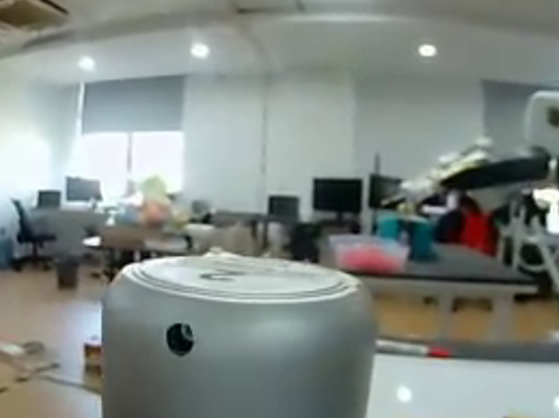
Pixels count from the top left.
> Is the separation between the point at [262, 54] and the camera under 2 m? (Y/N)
N
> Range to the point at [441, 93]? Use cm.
~505.2 cm
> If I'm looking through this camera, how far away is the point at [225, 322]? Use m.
~0.063 m
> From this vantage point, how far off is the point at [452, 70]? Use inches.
~188.2 in
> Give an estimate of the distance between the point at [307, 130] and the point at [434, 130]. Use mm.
~1492 mm
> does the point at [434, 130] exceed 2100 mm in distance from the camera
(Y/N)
Y
